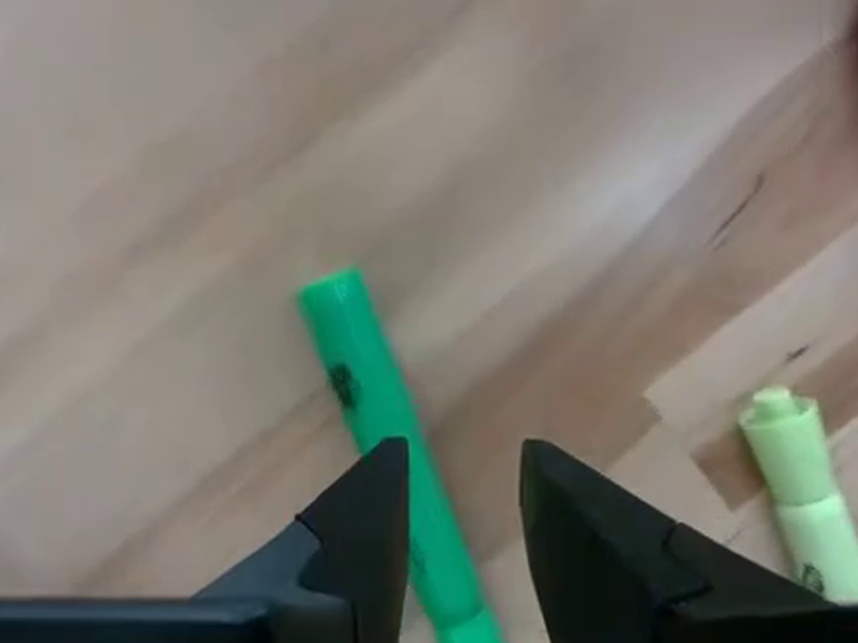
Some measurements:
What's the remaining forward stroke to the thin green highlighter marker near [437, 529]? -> Along where the gripper points, the separation between its tips and the thin green highlighter marker near [437, 529] is 5.0 centimetres.
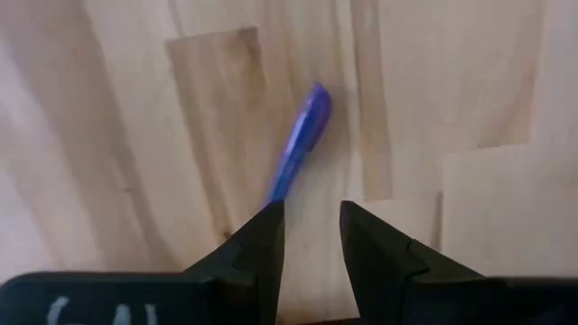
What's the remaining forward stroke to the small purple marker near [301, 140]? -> Along where the gripper points, the separation between its tips and the small purple marker near [301, 140] is 5.1 centimetres.
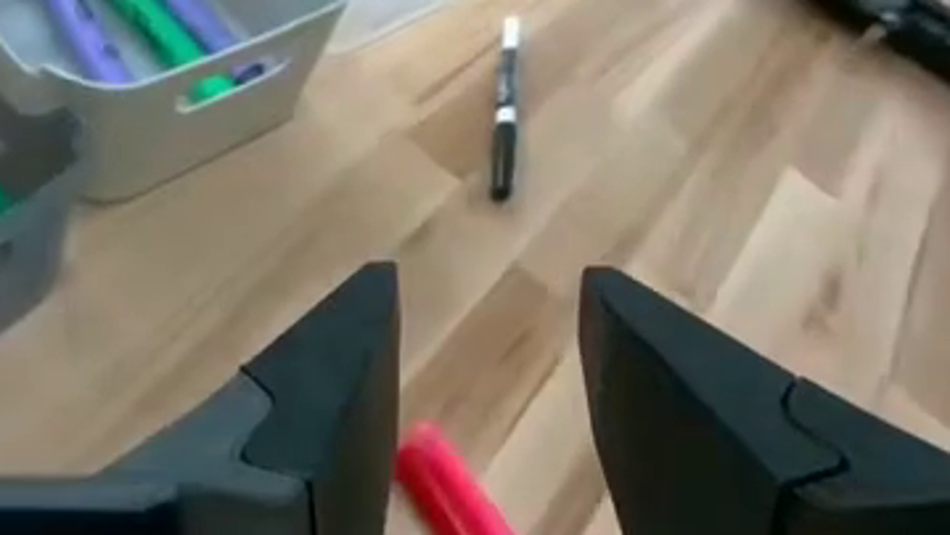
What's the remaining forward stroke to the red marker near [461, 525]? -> Along where the gripper points, the separation between its tips and the red marker near [461, 525] is 15.0 centimetres.
